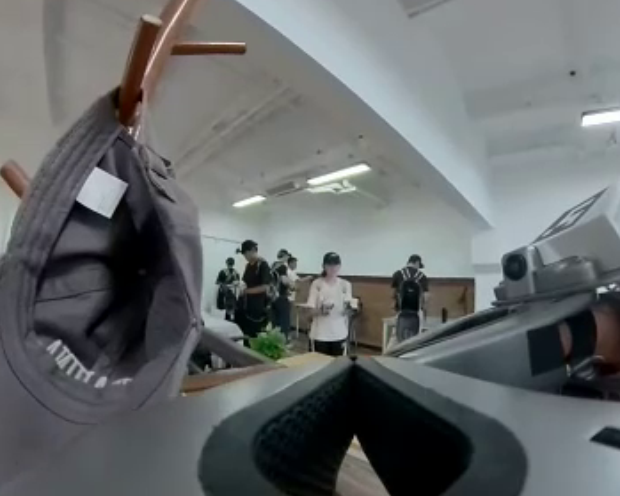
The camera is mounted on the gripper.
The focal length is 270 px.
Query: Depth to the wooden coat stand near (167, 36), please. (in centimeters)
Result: The wooden coat stand near (167, 36) sits about 22.3 cm away.
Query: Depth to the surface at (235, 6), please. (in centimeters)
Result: The surface at (235, 6) sits about 70.0 cm away.
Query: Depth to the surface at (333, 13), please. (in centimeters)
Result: The surface at (333, 13) sits about 105.1 cm away.
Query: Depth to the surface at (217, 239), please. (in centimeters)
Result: The surface at (217, 239) sits about 592.9 cm away.
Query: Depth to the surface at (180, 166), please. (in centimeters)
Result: The surface at (180, 166) sits about 526.6 cm away.
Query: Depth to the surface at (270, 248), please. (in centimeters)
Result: The surface at (270, 248) sits about 653.5 cm away.
